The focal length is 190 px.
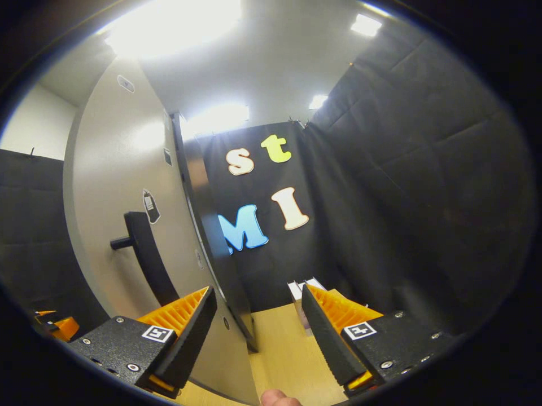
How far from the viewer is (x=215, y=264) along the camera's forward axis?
1.242 feet

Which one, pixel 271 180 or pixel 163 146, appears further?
pixel 271 180

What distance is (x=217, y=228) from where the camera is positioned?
1.798 ft

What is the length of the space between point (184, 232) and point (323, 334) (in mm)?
311

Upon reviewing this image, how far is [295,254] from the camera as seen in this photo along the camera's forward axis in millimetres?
949

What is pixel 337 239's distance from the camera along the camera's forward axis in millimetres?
973

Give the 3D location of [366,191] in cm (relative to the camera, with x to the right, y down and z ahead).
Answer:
(49.6, -7.0, 84.0)

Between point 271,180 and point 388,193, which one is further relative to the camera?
point 271,180

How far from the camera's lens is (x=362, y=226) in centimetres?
86.8

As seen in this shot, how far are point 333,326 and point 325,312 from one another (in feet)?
0.059

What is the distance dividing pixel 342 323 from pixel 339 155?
1.056m

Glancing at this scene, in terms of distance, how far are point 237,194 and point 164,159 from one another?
0.756m

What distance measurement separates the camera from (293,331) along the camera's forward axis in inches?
20.14

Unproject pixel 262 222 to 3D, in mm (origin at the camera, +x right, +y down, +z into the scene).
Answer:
(-45, 123, 1002)

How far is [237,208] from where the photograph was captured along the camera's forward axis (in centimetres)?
102.1

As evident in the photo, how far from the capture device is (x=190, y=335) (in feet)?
0.214

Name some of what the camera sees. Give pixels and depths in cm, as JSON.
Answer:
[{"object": "door", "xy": [120, 215], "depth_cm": 13.3}]

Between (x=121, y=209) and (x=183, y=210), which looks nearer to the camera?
(x=121, y=209)
